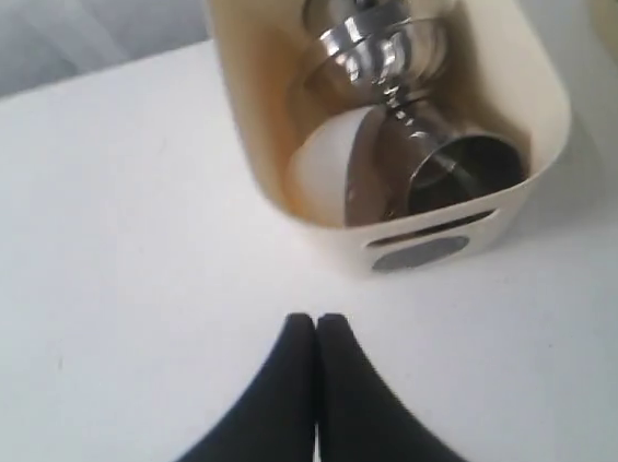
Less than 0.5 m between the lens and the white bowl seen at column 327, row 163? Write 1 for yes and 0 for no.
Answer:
1
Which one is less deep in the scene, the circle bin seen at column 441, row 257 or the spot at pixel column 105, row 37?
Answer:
The circle bin seen at column 441, row 257.
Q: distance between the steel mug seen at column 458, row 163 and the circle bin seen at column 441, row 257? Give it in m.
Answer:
0.071 m.
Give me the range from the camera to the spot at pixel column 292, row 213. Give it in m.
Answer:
0.303 m.
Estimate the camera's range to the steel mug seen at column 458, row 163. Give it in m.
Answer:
0.353 m.
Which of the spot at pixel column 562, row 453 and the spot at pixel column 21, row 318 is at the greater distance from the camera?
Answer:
The spot at pixel column 21, row 318.
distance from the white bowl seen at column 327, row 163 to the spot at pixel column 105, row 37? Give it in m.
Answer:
0.393 m.
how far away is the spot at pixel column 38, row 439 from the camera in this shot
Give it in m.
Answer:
0.416 m.
